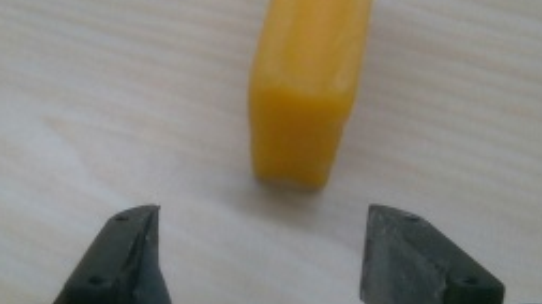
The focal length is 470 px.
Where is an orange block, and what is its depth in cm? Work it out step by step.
Position in the image: (313, 56)
Opposite edges: (256, 53), (359, 73)
Apparent size = sqrt((359 - 256)^2 + (73 - 53)^2) = 105 px
True size: about 3.1 cm
Distance from the camera = focal length * true size / apparent size = 470 * 3.1 / 105 = 13.9 cm
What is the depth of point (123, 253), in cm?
8.2
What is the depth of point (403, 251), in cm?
8.8
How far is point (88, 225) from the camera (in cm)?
18.6
